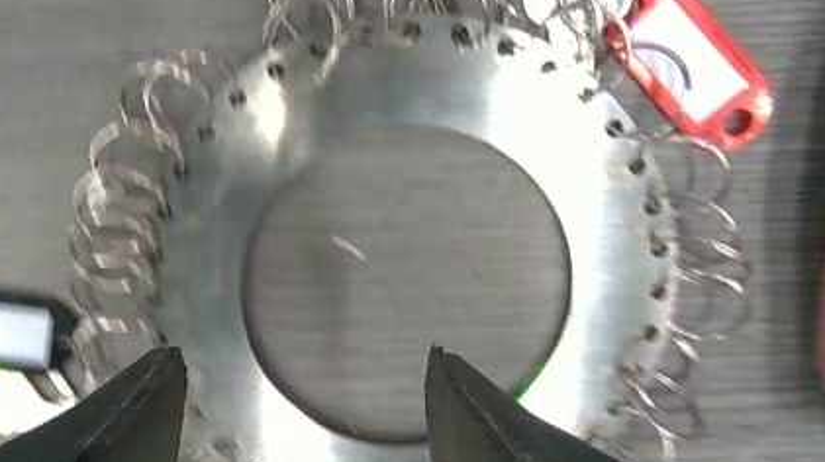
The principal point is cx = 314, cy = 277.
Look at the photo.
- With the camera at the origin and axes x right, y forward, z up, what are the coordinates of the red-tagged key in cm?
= (9.1, 18.5, 5.0)
